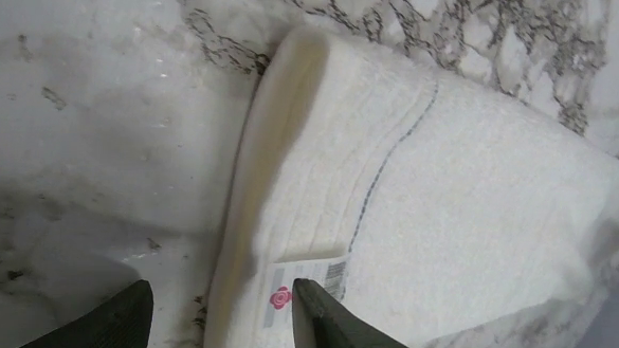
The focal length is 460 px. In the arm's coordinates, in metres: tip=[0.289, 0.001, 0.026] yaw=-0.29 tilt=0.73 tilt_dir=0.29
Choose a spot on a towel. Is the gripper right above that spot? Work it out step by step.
Towel: at (423, 197)
Where the gripper would land: (194, 268)
Offset right in the picture ≈ 0.118 m
Offset up in the picture ≈ 0.000 m
Picture right, in the arm's axes = (cos(yaw), sin(yaw)) = (cos(-0.29), sin(-0.29)) = (0.958, -0.286)
Picture up, in the arm's axes = (-sin(yaw), cos(yaw)) = (0.286, 0.958)
Move = offset right × picture right + offset up × picture up = 0.118 × (0.958, -0.286) + 0.000 × (0.286, 0.958) = (0.113, -0.034) m
Goal = tip + move = (0.289, 0.001) + (0.113, -0.034) = (0.402, -0.033) m
Length of the move = √(0.113² + (-0.034)²) = 0.118 m
Lined up (within 0.02 m)? 0.118 ≥ 0.02, so no
